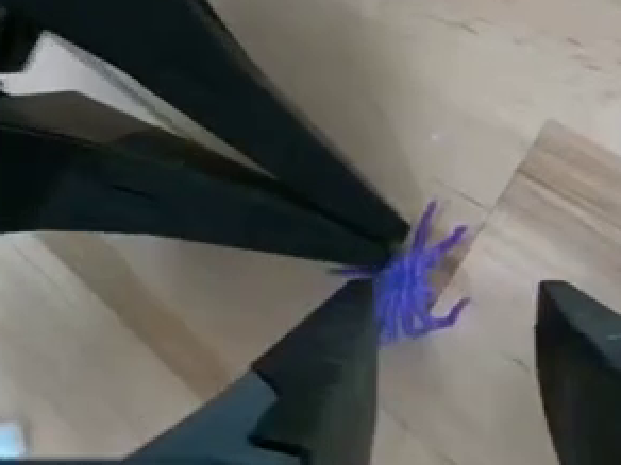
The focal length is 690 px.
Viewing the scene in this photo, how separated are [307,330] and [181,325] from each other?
7.7 cm

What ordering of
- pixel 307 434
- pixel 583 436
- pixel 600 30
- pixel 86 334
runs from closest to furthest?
pixel 307 434 → pixel 583 436 → pixel 600 30 → pixel 86 334

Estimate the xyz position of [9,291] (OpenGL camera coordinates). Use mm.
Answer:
(-76, -15, -190)

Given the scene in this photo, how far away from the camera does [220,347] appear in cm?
15.2

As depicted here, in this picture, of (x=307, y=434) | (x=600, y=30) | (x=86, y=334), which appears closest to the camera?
(x=307, y=434)

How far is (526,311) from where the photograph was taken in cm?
11.8

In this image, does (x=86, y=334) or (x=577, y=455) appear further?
(x=86, y=334)

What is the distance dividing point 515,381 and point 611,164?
41mm

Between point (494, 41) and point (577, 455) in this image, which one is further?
point (494, 41)

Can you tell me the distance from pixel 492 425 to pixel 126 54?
86 mm

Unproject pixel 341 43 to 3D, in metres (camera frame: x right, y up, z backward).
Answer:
(0.007, 0.039, -0.142)

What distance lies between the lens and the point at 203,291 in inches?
6.15

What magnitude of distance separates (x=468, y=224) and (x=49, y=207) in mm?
70

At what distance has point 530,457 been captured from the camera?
11.5 centimetres

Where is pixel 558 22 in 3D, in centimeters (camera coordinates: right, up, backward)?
(4.5, 3.8, -11.8)

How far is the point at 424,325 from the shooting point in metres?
0.128

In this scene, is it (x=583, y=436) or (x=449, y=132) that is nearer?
(x=583, y=436)

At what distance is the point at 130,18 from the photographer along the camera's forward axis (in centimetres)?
10.5

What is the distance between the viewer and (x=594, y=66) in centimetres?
11.4

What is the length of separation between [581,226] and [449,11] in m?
0.049

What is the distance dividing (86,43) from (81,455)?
0.105 meters

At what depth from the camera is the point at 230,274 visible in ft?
0.500

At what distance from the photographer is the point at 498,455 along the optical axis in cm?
11.8
